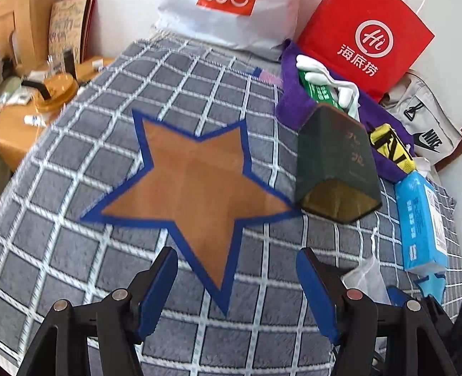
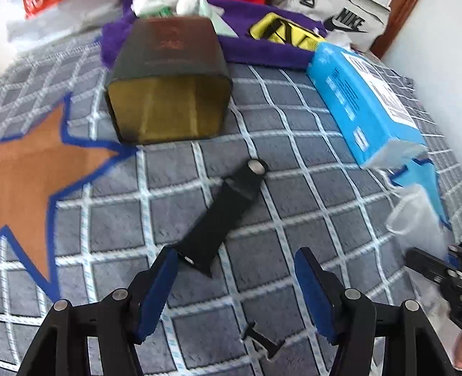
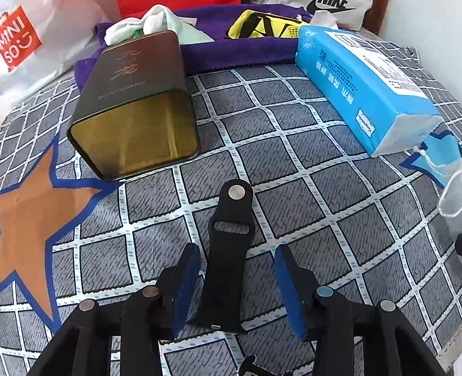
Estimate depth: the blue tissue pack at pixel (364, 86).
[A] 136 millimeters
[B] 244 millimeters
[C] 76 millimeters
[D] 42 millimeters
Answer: A
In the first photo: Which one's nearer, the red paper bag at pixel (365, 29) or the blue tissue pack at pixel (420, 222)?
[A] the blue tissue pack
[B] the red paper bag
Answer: A
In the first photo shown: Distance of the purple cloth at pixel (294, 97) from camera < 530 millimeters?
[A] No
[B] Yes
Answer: B
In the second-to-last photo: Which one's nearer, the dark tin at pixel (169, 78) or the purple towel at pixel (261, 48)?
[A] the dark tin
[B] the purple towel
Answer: A
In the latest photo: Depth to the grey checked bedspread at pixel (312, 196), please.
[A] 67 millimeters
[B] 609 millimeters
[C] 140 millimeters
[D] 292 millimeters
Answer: C
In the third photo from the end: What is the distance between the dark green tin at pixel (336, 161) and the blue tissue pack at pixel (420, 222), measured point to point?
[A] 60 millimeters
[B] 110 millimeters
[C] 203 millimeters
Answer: C
